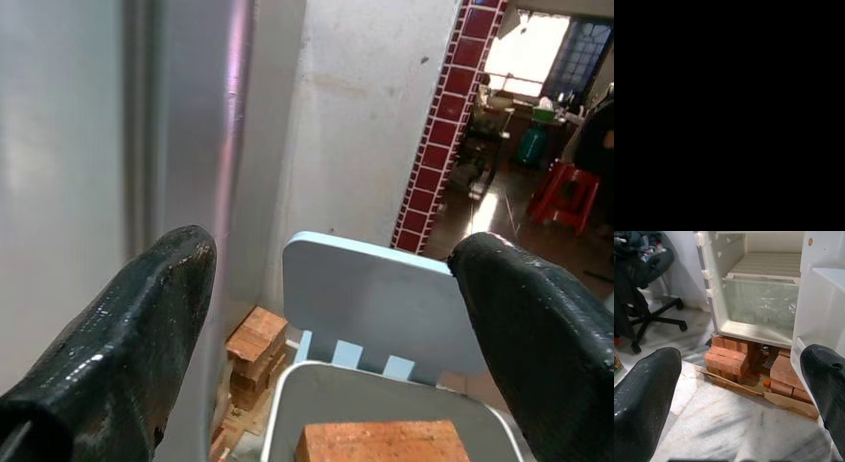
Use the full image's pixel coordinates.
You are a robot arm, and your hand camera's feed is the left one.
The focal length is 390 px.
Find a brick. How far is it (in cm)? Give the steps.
Position in the image: (384, 443)
Endpoints: (299, 441), (460, 441)
Span in pixels = 460 - 299 = 161 px
Physical span ~ 20.8 cm
Depth = focal length * physical span / span in pixels = 390 * 20.8 / 161 = 50.4 cm
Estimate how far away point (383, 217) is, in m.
0.941
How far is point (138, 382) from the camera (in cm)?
6.2
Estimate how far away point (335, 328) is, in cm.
65.9
